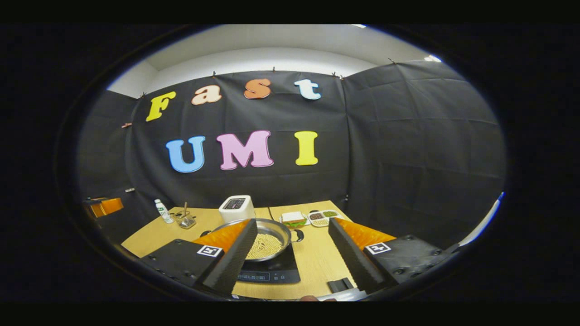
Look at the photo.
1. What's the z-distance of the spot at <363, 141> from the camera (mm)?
866 mm.
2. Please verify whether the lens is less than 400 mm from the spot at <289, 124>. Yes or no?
no
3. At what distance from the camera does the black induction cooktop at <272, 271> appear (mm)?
271 mm from the camera.
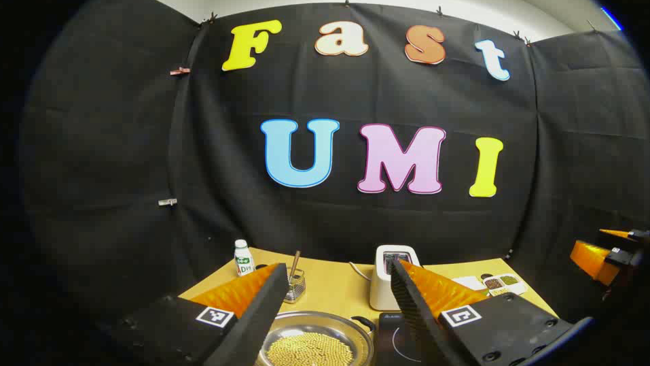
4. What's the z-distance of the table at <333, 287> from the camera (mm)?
686 mm.
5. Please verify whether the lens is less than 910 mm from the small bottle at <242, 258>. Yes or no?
yes
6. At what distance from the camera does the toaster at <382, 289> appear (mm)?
506 mm from the camera.
